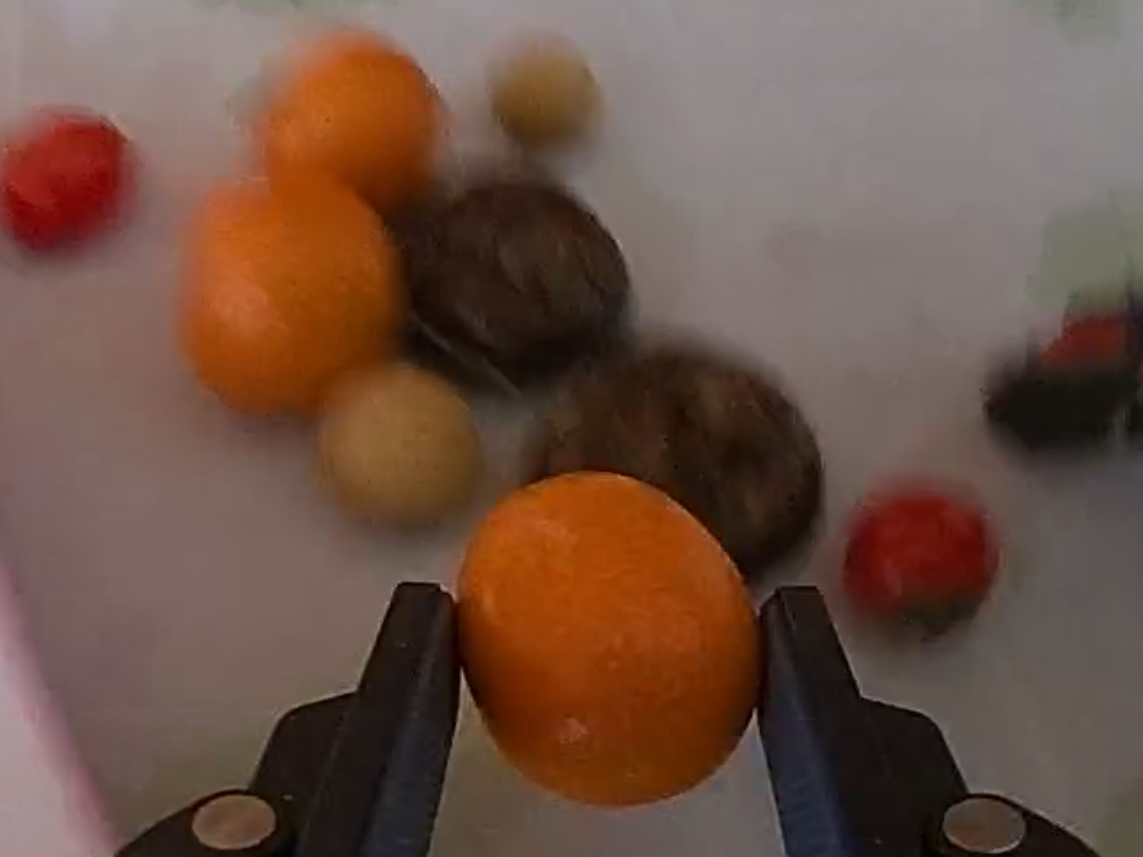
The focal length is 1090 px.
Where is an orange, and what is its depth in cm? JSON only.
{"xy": [606, 623], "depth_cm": 10.9}
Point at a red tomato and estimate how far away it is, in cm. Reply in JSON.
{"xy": [63, 174], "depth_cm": 18.7}
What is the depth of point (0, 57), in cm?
22.8
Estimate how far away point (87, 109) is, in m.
0.223
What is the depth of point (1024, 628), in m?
0.187
